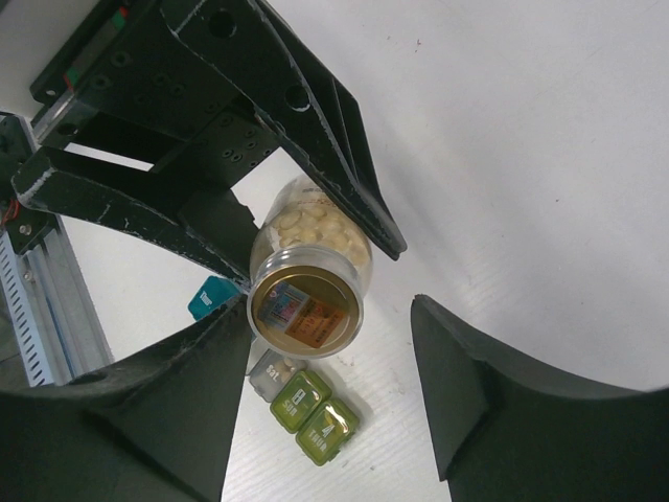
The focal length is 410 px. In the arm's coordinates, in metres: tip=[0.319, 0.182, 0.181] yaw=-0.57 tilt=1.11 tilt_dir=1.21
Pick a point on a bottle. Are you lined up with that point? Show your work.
Bottle: pixel (309, 255)
Spot straight below the gripper: (332, 302)
Error right in the picture ≈ -0.001 m
Error up in the picture ≈ 0.014 m
Picture right, in the arm's axes = (cos(yaw), sin(yaw)) = (cos(-0.57), sin(-0.57)) = (0.842, -0.540)
Picture up, in the arm's axes = (-sin(yaw), cos(yaw)) = (0.540, 0.842)
Move = error right × picture right + error up × picture up = -0.001 × (0.842, -0.540) + 0.014 × (0.540, 0.842) = (0.007, 0.012) m
Target = tip + move = (0.319, 0.182) + (0.007, 0.012) = (0.326, 0.194) m
Length of the move = √(0.007² + 0.012²) = 0.014 m
Lined up (within 0.02 m)? 0.014 < 0.02, so yes
